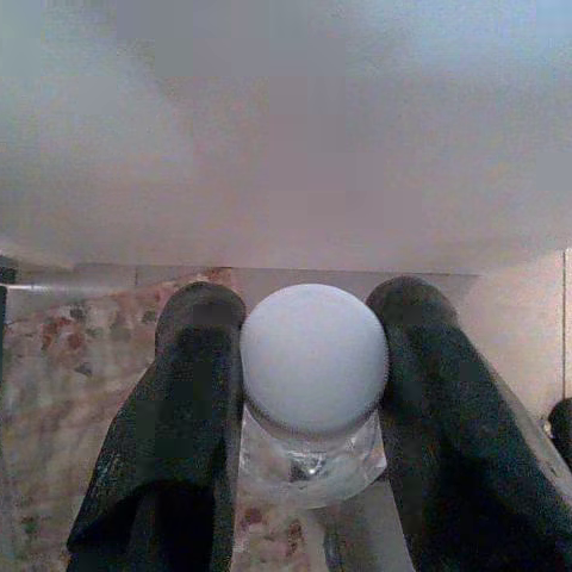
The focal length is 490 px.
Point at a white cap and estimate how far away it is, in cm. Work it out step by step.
Pixel: (312, 342)
Edge pixels: (314, 285), (314, 434)
Span in the image = 434 - 285 = 149 px
Real span ≈ 2.6 cm
Depth = focal length * real span / span in the image = 490 * 2.6 / 149 = 8.6 cm
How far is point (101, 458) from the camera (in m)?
0.063
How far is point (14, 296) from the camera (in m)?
0.669
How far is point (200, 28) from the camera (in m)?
0.115
